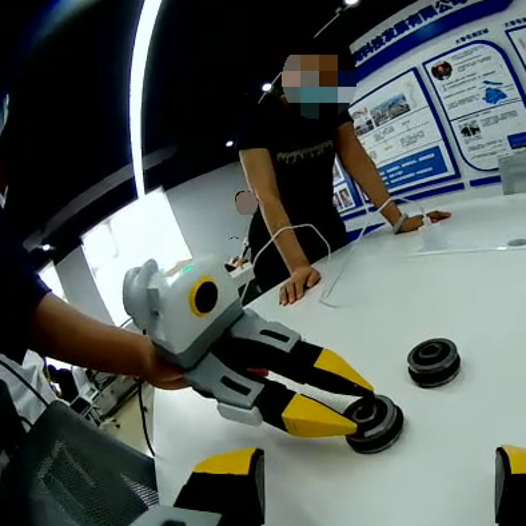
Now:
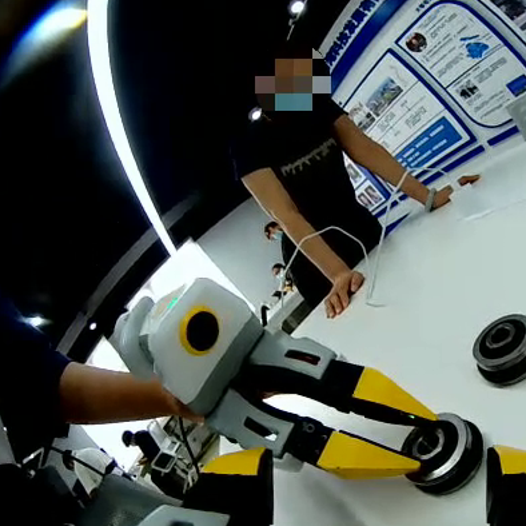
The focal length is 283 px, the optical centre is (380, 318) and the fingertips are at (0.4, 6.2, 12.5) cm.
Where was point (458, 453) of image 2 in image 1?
[384, 423]
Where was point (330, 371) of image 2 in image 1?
[296, 348]
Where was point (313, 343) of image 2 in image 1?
[283, 327]
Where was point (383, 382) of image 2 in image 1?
[339, 361]
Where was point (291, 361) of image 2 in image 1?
[265, 337]
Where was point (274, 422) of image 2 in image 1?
[247, 382]
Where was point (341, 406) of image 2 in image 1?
[297, 378]
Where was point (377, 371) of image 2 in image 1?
[333, 353]
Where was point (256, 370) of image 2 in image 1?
[233, 340]
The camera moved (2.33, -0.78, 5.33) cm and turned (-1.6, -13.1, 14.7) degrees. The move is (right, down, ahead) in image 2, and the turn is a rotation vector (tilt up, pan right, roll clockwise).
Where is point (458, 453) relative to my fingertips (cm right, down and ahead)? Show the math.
Match in image 1: (384, 423)
Lens distortion: too large to triangulate
Depth by eye ≈ 11.5 cm
Right of the camera ≈ 3.5 cm
Down from the camera ≈ 6.1 cm
Offset = (right, down, depth) − fingertips = (3.5, 6.1, 11.5) − (0.4, 6.2, 12.5) = (3.1, -0.1, -1.0) cm
Between the fingers? maybe
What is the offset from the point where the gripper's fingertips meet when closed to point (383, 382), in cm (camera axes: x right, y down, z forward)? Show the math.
Match in image 1: (339, 361)
Lens distortion: small
Corrected for the turn = (339, 361) rotated by (1.6, 13.1, -14.7) degrees = (415, 354)
Parallax in x = 415 − 383 = 32 px
Pixels from centre = 415 − 380 = 35 px
Depth = (focal length × move right − pixels from centre × move ahead) ÷ parallax = (283 × 2.33 − 35 × 5.33) ÷ 32 = (659.39 − 186.55) ÷ 32 = 472.84 ÷ 32 = 14.8 cm
Right of the camera = (x − centre x) × depth ÷ focal length = (383 − 380) × 14.8 ÷ 283 = 0.2 cm
Down from the camera = (y − centre y) × depth ÷ focal length = (382 − 318) × 14.8 ÷ 283 = 3.3 cm
Offset = (right, down, depth) − fingertips = (0.2, 3.3, 14.8) − (0.4, 6.2, 12.5) = (-0.2, -2.9, 2.3) cm
Between the fingers? no
